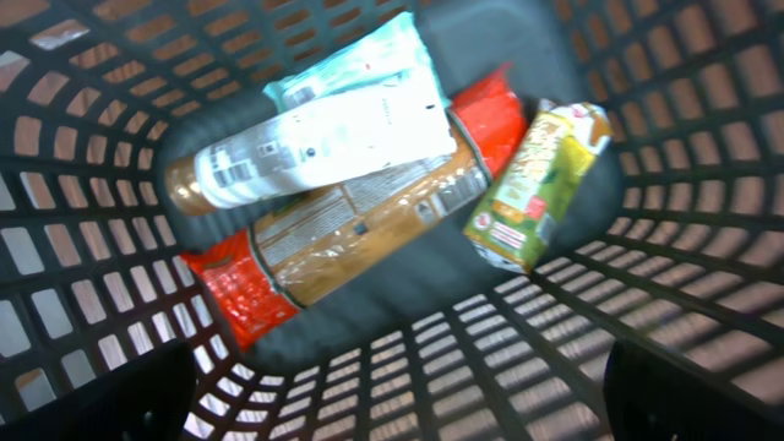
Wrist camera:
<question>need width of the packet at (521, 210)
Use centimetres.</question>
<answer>5.2 centimetres wide.</answer>
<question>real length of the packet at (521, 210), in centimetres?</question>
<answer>I make the packet at (521, 210) about 13.5 centimetres.</answer>
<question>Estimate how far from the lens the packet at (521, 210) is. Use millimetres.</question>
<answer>Around 289 millimetres.</answer>
